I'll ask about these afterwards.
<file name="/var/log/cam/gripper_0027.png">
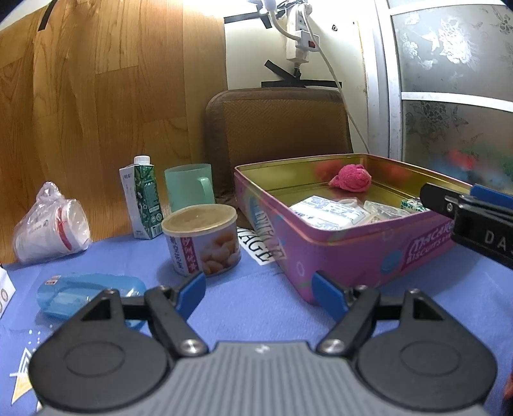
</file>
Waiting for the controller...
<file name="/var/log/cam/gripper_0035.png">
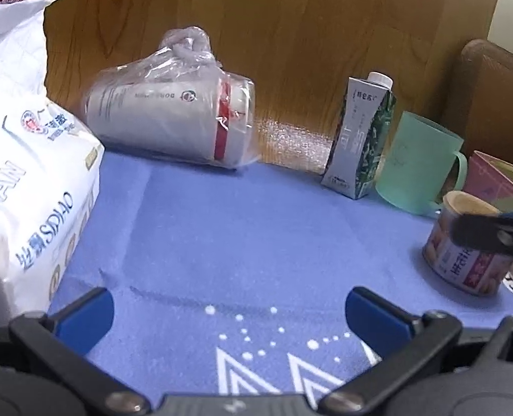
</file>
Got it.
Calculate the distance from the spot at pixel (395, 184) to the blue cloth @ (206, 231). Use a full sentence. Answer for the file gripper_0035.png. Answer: The real-world distance between the spot at pixel (395, 184) and the blue cloth @ (206, 231) is approximately 230 mm.
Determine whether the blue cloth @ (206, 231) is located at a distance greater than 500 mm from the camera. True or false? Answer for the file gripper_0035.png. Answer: False
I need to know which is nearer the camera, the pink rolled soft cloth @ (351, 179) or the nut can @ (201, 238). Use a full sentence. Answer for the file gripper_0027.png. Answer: The pink rolled soft cloth @ (351, 179) and the nut can @ (201, 238) differ in depth, and the closer of them is the nut can.
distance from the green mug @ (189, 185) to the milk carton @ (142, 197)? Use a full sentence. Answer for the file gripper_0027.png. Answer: The segment joining the green mug @ (189, 185) and the milk carton @ (142, 197) has a length of 75 mm.
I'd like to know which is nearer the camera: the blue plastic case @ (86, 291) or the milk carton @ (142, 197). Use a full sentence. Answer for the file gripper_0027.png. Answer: Comparing how far the blue plastic case @ (86, 291) and the milk carton @ (142, 197) are from the camera, the nearer is the blue plastic case.
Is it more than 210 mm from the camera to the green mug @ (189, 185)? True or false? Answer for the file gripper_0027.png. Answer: True
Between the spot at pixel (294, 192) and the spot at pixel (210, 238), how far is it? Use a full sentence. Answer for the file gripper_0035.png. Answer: Measured point to point, the spot at pixel (210, 238) and the spot at pixel (294, 192) are 123 mm apart.
